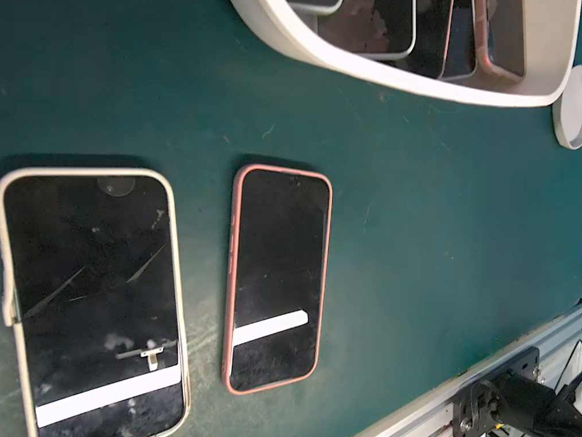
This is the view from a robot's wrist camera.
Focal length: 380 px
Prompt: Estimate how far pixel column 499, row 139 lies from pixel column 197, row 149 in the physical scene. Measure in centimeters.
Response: Approx. 34.0 cm.

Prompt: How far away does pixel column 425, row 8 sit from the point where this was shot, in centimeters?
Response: Approx. 28.4 cm.

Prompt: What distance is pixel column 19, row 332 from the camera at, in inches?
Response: Approx. 8.7 in.

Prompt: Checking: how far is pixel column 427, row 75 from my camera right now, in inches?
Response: Approx. 11.6 in.

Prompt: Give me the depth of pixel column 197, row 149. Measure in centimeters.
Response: Approx. 25.4 cm.

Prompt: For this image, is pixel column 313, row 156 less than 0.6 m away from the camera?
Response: Yes.

